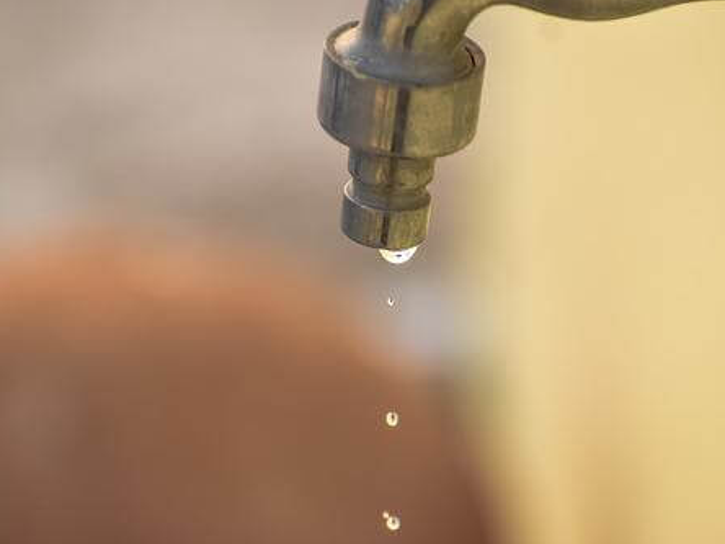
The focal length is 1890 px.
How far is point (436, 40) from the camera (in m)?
0.34
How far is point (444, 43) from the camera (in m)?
0.35
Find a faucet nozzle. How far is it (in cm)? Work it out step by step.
Position in the image: (395, 129)
Edge pixels: (382, 247), (402, 57)
Size in the image = √((402 - 382)² + (247 - 57)²) = 191 px
True size ≈ 3.5 cm
Depth = focal length × true size / size in the image = 1890 × 3.5 / 191 = 34.6 cm
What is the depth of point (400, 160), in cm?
35.5
